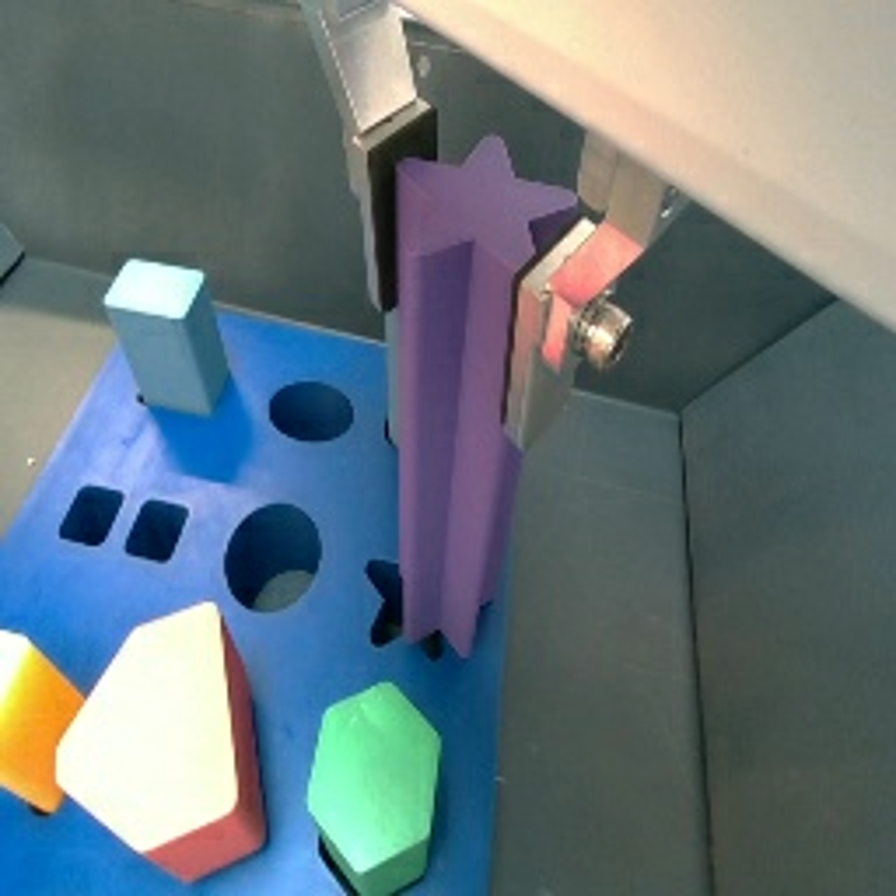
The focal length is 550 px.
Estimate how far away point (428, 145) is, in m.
0.141
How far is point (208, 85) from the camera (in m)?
0.330
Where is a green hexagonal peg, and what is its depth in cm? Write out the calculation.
Position in the image: (376, 775)
Opposite edges: (313, 781), (431, 796)
Span in the image = sqrt((431 - 313)**2 + (796 - 781)**2) = 119 px
Actual span ~ 3.5 cm
Depth = focal length * actual span / span in the image = 550 * 3.5 / 119 = 16.2 cm
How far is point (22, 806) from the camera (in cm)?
19.6
